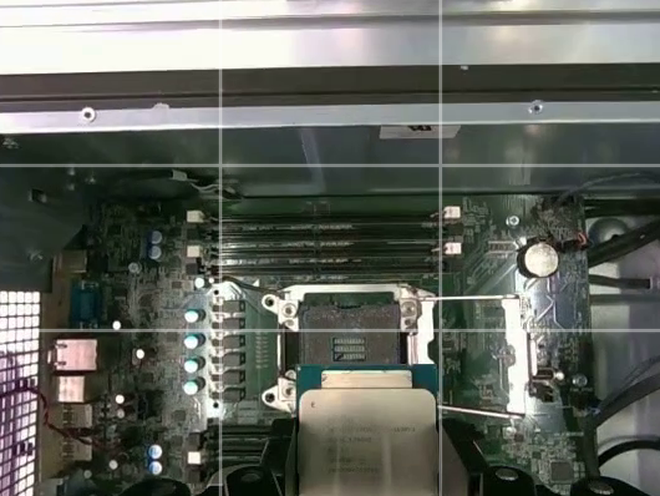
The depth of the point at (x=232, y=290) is 29.6 cm.
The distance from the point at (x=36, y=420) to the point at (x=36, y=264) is 8.3 cm.
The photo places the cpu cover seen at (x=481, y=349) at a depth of 28.9 cm.
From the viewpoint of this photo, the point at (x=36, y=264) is 24.5 cm away.
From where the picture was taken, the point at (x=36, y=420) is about 25.8 cm away.
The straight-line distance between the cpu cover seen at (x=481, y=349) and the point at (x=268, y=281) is 13.2 cm.
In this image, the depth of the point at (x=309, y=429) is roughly 15.4 cm.
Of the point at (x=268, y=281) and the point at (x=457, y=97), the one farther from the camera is the point at (x=268, y=281).
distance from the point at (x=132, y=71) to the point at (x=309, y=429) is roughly 12.4 cm
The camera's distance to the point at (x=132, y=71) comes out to 15.4 cm.
